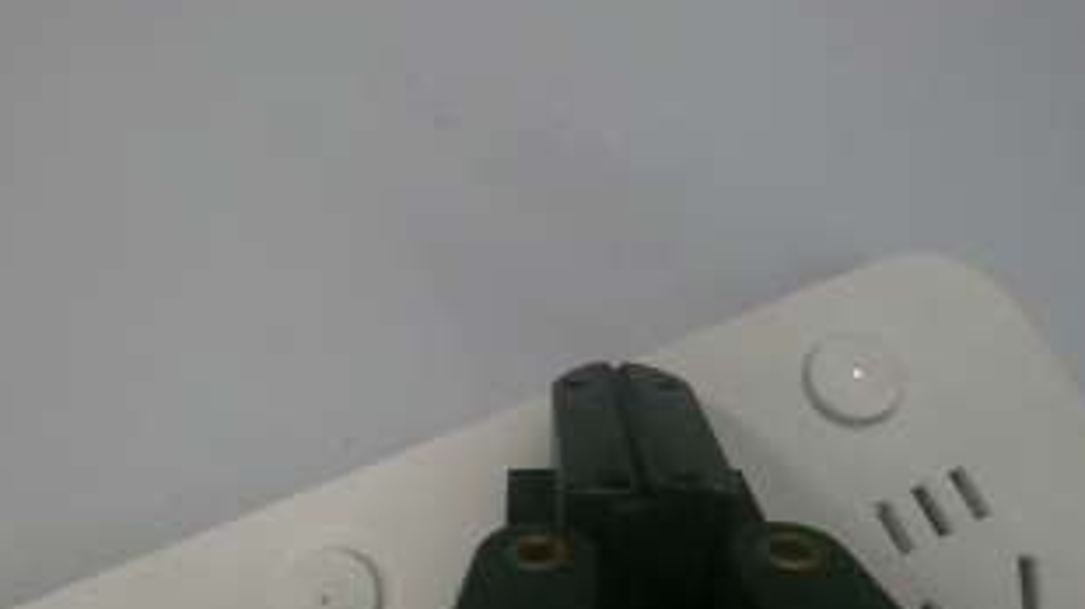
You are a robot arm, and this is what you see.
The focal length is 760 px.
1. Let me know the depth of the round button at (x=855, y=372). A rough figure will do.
Around 5 in.
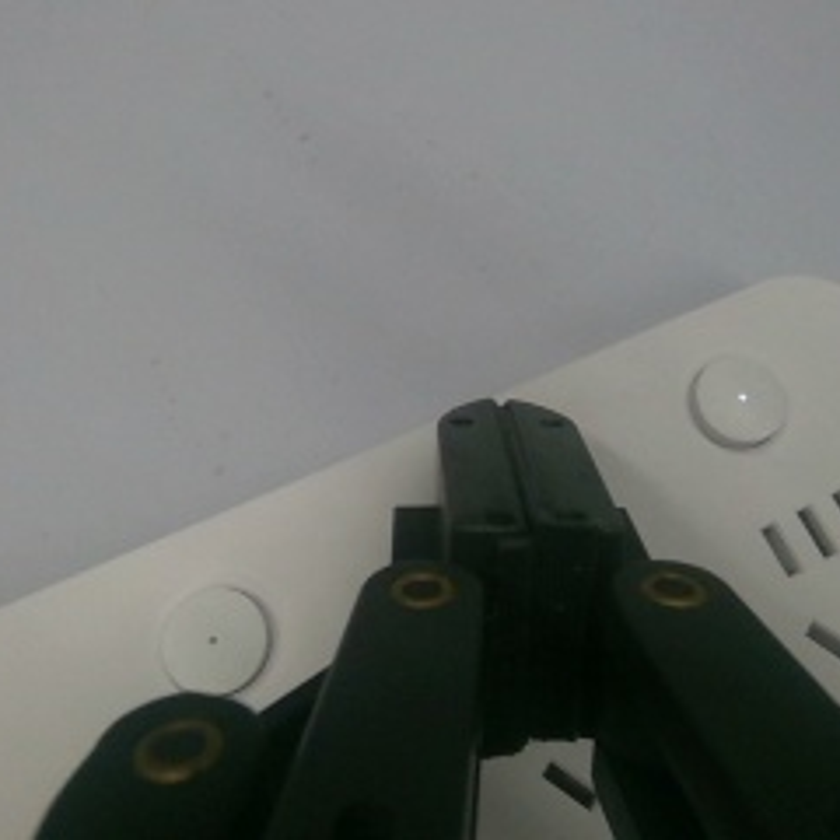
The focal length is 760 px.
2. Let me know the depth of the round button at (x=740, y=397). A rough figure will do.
Around 5 in.
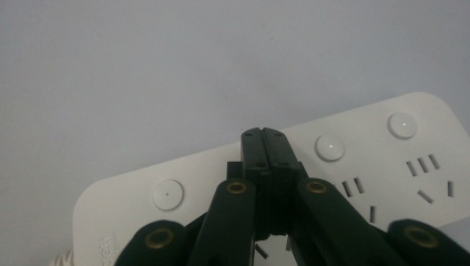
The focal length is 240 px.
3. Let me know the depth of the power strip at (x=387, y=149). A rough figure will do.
Around 5 in.
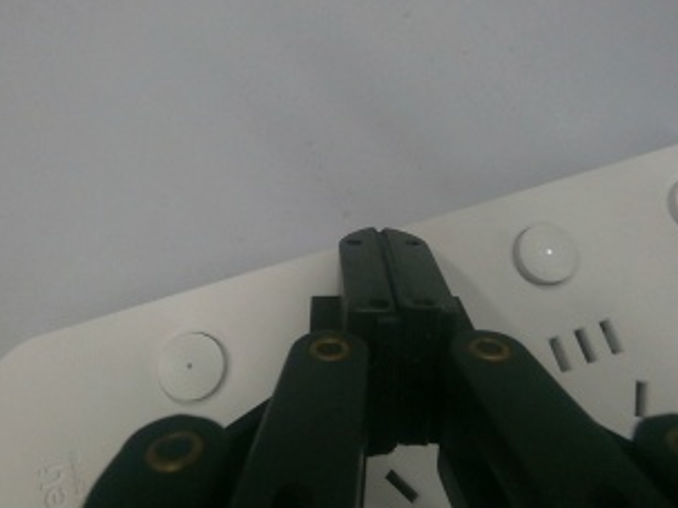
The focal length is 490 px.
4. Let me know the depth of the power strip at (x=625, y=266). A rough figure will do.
Around 4 in.
